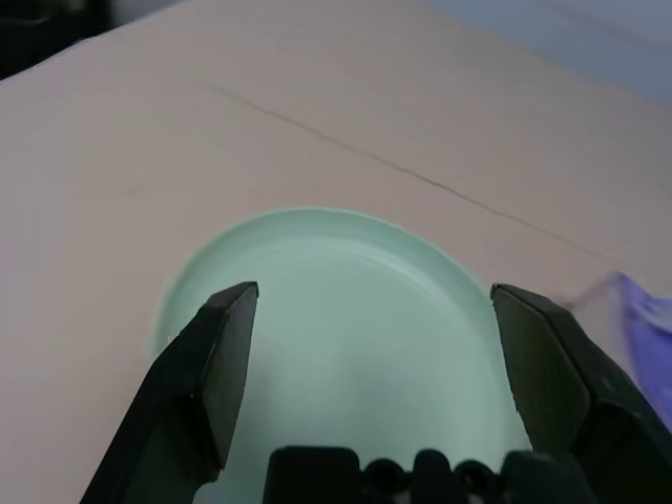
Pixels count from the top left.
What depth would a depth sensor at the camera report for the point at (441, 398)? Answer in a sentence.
In this image, the depth of the point at (441, 398) is roughly 0.220 metres.
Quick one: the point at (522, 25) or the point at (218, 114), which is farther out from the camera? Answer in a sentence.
In terms of distance to the camera, between the point at (218, 114) and the point at (522, 25) the larger belongs to the point at (522, 25).
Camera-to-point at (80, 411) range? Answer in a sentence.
Relative to the camera, the point at (80, 411) sits at a depth of 0.175 metres.
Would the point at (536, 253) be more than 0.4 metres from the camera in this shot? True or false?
False.
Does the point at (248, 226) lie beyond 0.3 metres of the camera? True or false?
False.
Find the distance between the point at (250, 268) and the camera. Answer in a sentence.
The point at (250, 268) sits 0.230 metres from the camera.
